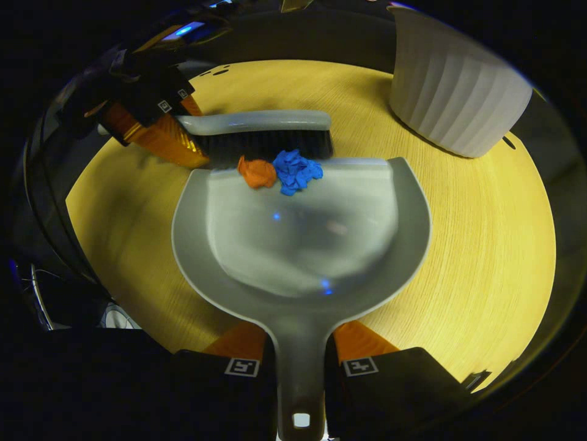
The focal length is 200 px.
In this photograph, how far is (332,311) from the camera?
0.114 metres

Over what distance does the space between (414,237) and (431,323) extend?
88mm

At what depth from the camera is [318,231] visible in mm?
155

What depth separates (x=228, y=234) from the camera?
16.5cm

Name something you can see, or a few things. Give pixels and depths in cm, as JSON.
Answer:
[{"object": "dustpan", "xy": [304, 245], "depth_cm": 15.2}]

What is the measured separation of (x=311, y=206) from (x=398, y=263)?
0.086 meters

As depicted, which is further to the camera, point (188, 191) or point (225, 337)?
point (188, 191)

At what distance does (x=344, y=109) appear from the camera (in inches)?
9.07

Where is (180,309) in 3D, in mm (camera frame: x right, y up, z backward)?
(-107, -93, -143)

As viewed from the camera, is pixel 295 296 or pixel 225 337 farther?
pixel 295 296

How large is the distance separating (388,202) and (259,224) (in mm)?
113

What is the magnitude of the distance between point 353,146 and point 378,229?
113 millimetres

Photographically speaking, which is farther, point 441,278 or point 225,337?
point 441,278

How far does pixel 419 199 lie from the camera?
12.5 cm

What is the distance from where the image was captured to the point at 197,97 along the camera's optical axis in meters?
0.311

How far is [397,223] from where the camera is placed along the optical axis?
145 millimetres

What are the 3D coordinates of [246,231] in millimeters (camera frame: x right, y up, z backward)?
(-41, -10, -163)

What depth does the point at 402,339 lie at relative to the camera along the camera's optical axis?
11.0 cm
